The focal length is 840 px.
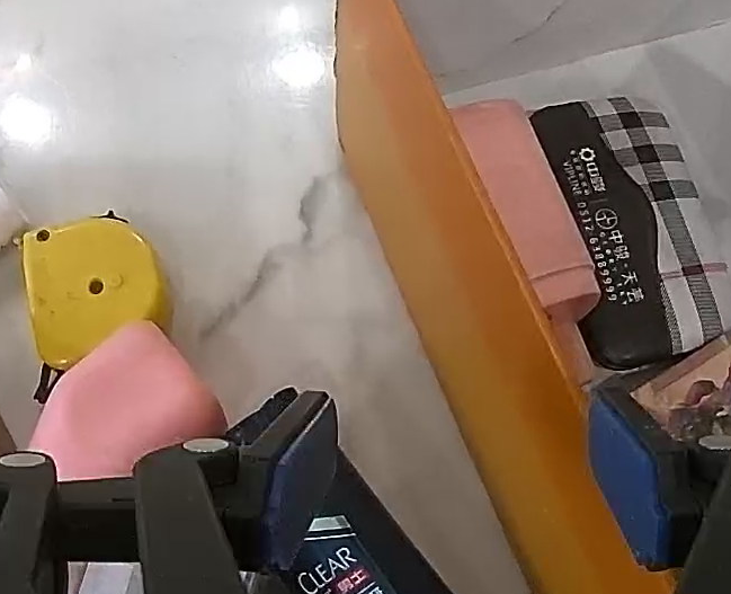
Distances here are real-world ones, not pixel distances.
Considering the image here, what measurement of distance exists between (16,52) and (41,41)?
1.2cm

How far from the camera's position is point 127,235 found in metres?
0.287

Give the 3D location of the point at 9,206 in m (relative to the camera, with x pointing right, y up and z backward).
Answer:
(-0.129, 0.030, -0.284)

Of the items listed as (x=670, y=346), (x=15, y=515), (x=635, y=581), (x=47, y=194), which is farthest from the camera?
(x=47, y=194)

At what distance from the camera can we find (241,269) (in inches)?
12.03

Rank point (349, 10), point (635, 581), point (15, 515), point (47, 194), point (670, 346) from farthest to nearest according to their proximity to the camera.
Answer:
point (47, 194)
point (670, 346)
point (349, 10)
point (635, 581)
point (15, 515)

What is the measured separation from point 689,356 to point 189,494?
0.733 feet

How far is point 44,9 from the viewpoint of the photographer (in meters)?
0.348

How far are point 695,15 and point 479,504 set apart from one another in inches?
9.10

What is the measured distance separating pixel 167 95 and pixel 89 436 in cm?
15.6

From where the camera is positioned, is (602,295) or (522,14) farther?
(522,14)

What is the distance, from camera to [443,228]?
21.8cm

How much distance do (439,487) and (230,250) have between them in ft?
0.372

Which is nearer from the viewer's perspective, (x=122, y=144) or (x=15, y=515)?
(x=15, y=515)

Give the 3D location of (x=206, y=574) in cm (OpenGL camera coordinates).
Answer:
(-1.6, -2.7, -7.8)

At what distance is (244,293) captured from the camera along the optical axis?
0.302 metres

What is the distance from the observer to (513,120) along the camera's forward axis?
0.881 feet

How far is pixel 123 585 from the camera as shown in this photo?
0.218 metres

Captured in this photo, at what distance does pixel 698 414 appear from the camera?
257 millimetres

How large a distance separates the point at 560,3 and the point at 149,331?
18.9 centimetres

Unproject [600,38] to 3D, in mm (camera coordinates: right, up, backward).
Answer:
(98, 107, -331)

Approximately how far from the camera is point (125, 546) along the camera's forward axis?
98 millimetres

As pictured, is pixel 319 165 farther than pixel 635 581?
Yes
